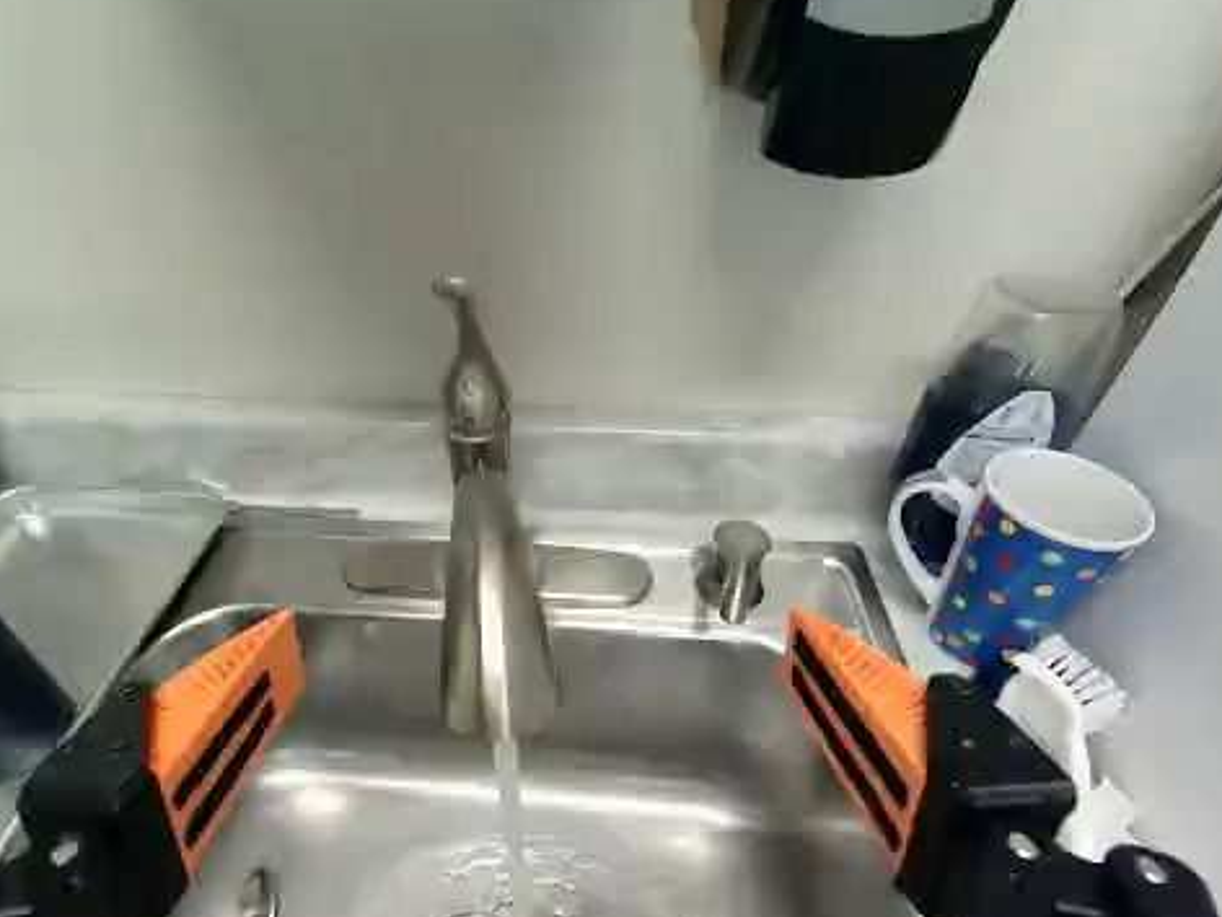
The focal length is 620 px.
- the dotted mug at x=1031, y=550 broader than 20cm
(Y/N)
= N.
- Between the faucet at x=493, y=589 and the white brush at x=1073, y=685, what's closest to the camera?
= faucet
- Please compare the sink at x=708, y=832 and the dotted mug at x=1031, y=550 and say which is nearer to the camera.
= dotted mug
